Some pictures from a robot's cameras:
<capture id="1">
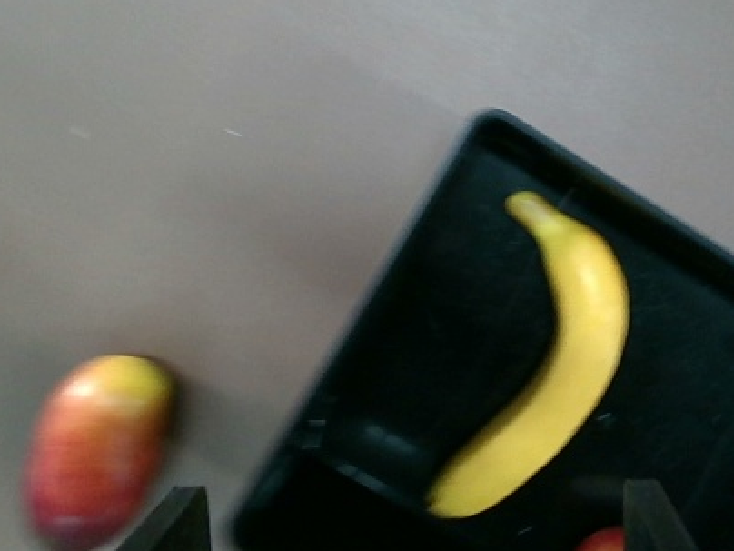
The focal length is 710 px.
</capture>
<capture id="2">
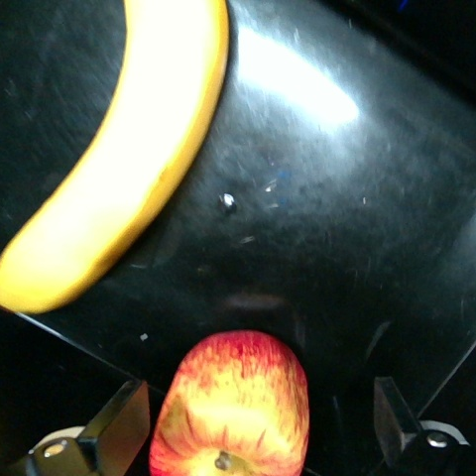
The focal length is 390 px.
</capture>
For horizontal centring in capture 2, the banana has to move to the right.
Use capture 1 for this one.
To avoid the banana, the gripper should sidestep left.
